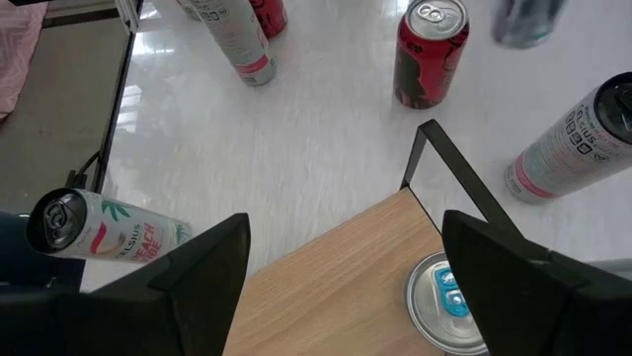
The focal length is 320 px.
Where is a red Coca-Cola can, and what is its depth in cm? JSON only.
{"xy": [433, 30], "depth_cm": 28.0}
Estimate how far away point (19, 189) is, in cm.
146.9
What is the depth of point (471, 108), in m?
0.386
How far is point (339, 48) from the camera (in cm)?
44.9
